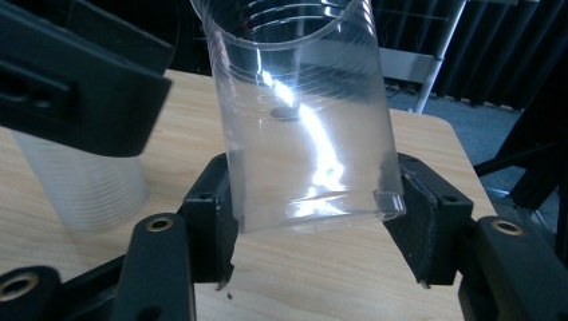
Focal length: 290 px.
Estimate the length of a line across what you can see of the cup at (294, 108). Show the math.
Physical size ≈ 4.6 cm
Endpoints: (223, 121), (385, 93)
Apparent size = sqrt((385 - 223)^2 + (121 - 93)^2) = 164 px
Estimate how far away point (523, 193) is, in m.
1.19
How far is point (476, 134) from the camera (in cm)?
171.2
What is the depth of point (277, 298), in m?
0.21
